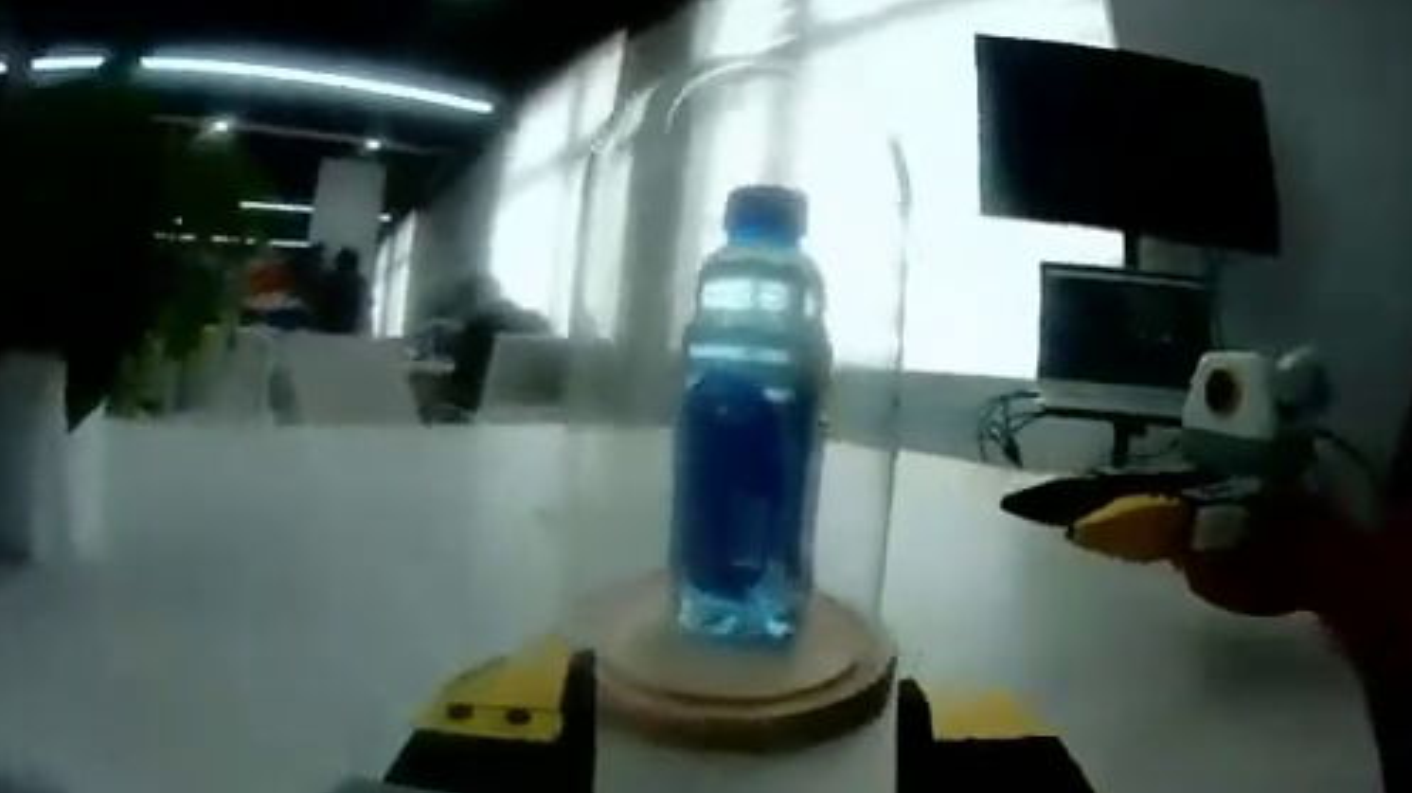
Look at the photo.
Name the side of the bottle seen at 754,351 where the dark monitor seen at 1126,143 is, left or right.
right
Between the bottle seen at 754,351 and the dark monitor seen at 1126,143, which has the larger pixel column number, counting from the image's left edge: the dark monitor seen at 1126,143 or the bottle seen at 754,351?
the dark monitor
A scan reads the image's pixels row by row starting from the bottom. Which does it reach first, the bottle seen at 754,351 or the dark monitor seen at 1126,143?
the bottle
